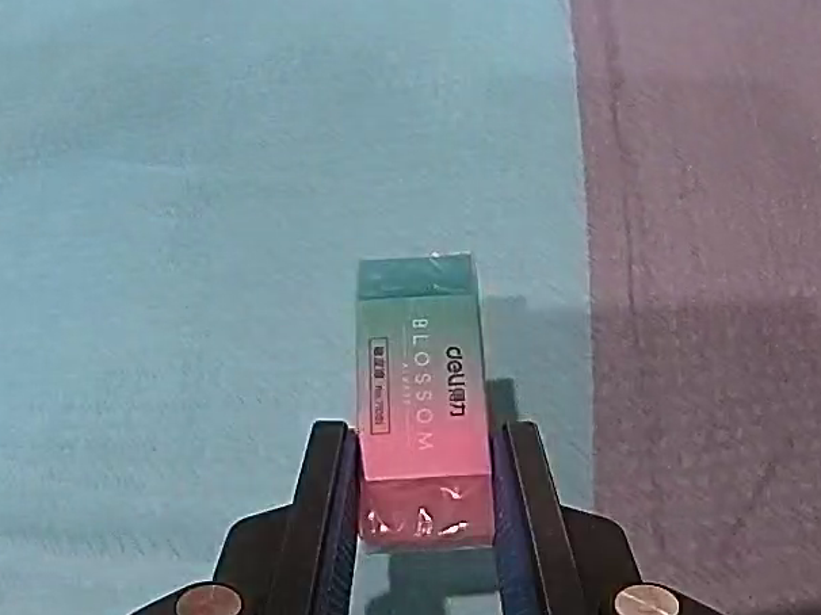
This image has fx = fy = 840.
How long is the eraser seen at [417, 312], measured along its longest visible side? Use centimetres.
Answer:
4.7
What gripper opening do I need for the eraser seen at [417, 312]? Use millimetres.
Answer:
19
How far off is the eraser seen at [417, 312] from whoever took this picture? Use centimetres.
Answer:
13.4
